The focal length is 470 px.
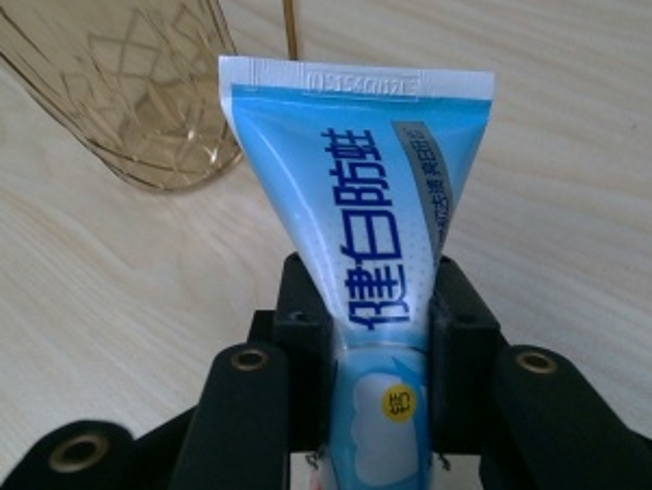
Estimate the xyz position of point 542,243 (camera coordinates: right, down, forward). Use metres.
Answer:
(0.078, 0.000, 0.170)

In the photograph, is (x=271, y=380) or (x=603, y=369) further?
(x=603, y=369)

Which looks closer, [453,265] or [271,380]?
[271,380]

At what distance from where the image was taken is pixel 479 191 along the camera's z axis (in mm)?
183

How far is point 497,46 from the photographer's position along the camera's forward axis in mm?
212

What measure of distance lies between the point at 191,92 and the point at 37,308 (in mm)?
110

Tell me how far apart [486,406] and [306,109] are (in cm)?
6.3

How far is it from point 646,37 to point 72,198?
0.26 m

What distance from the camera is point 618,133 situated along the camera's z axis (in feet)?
0.60

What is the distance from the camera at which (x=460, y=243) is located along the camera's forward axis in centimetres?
17.5

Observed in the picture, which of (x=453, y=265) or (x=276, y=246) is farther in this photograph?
(x=276, y=246)

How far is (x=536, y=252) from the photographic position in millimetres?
169

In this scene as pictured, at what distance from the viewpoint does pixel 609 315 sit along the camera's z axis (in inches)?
6.16

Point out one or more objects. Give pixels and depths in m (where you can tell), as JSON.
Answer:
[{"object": "tube", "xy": [360, 194], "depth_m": 0.089}, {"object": "amber glass mug", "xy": [109, 87]}]

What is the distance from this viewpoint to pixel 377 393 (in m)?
0.08

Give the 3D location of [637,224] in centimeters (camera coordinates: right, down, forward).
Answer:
(11.1, -0.7, 16.8)

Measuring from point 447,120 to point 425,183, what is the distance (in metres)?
0.02

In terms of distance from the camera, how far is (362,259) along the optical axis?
85mm
